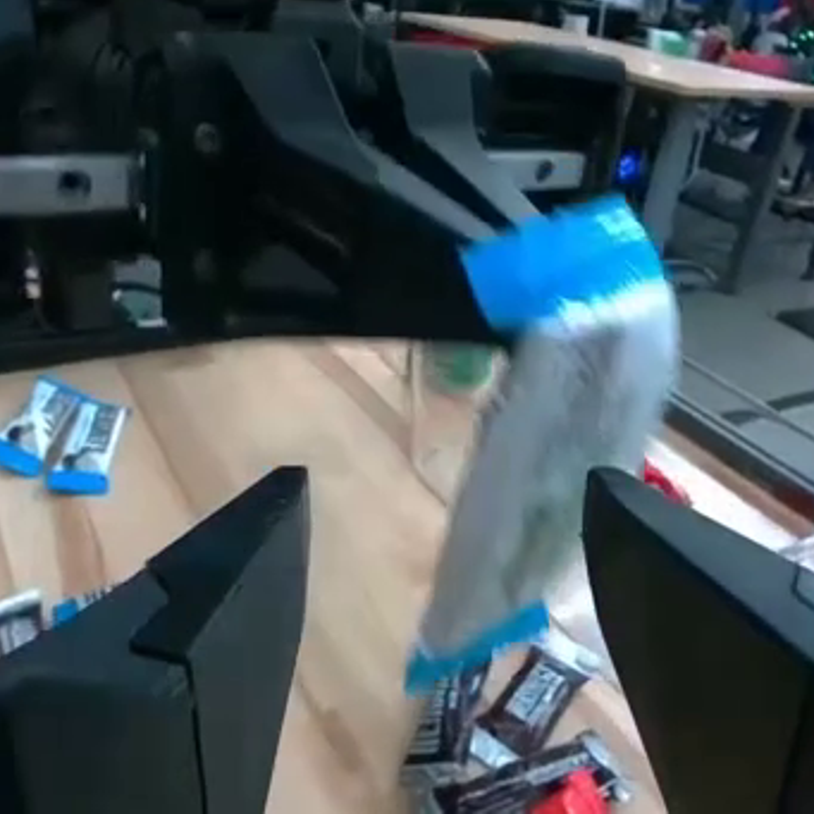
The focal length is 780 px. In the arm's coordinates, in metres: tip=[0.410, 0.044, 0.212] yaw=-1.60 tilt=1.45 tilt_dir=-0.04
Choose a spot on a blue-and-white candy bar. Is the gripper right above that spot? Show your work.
Blue-and-white candy bar: pixel (562, 421)
Spot straight below the gripper: below the image
Gap right in the image ≈ 0.015 m
Gap up in the image ≈ 0.015 m
Image right, in the arm's axes = (cos(yaw), sin(yaw)) = (cos(-1.60), sin(-1.60)) = (-0.029, -1.000)
Image up, in the arm's axes = (-sin(yaw), cos(yaw)) = (1.000, -0.029)
Move = gap right × image right + gap up × image up = 0.015 × (-0.029, -1.000) + 0.015 × (1.000, -0.029) = (0.015, -0.015) m
New position = tip + move = (0.410, 0.044) + (0.015, -0.015) = (0.425, 0.029) m
Length of the move = √(0.015² + (-0.015)²) = 0.021 m
Lined up (within 0.02 m)? 0.021 ≥ 0.02, so no
